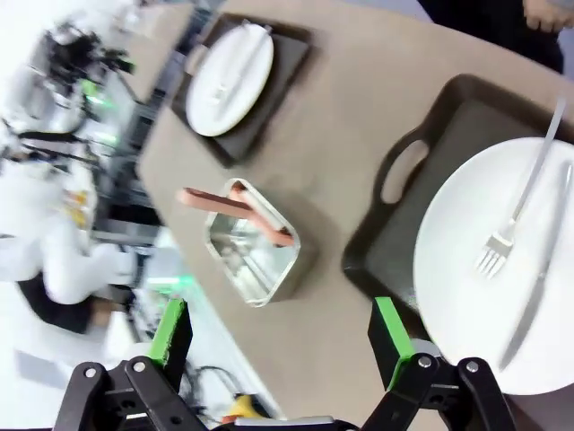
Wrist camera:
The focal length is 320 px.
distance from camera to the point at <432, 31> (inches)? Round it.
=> About 14 in from the camera.
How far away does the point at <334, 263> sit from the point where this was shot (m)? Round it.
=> Maybe 0.43 m.
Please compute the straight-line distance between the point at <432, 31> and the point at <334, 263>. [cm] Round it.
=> Around 35 cm.
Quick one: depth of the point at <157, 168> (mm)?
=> I'd estimate 819 mm.
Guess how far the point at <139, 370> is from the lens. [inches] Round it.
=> About 4 in from the camera.
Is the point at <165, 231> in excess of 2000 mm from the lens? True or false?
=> False
